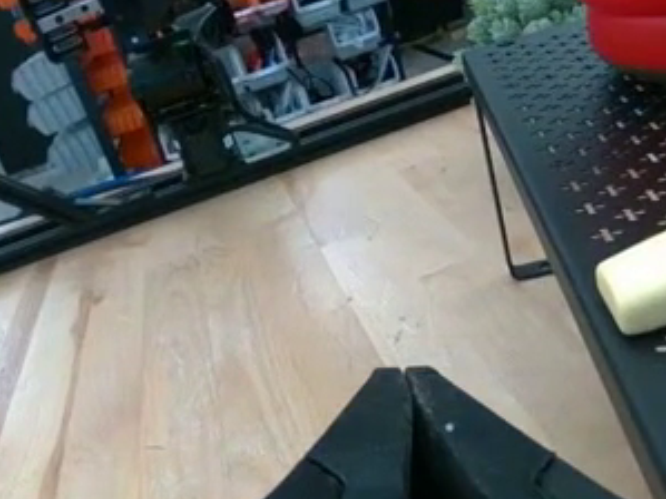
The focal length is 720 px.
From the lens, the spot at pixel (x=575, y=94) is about twenty-seven centimetres away.
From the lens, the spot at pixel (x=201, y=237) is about sixty-five centimetres away.
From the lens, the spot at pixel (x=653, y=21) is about twenty-two centimetres away.
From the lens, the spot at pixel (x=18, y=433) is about forty-four centimetres away.
